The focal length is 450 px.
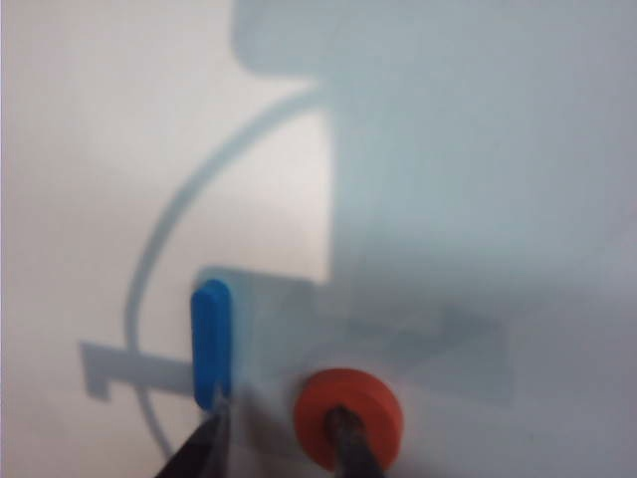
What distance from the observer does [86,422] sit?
12.3cm

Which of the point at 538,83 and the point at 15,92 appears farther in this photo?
the point at 15,92

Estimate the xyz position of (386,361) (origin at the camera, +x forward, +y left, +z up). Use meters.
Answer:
(0.093, -0.013, -0.026)

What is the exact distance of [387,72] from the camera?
7.7 centimetres

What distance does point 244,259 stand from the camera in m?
0.095

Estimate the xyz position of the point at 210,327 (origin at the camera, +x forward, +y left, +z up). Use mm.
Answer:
(99, 25, -20)

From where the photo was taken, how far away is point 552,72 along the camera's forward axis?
0.071 meters

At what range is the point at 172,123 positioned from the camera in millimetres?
90

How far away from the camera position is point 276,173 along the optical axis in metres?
0.087

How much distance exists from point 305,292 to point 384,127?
0.120ft

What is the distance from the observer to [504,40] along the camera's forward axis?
2.80 inches

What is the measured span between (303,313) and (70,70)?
69mm

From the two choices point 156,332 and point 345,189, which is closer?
point 345,189

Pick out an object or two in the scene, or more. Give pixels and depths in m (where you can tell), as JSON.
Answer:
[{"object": "orange ring", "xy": [348, 385]}, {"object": "blue bar", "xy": [210, 342], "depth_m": 0.100}]

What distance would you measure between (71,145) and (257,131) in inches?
1.70

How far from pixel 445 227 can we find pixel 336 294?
0.083 ft

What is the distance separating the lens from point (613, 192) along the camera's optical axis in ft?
0.241
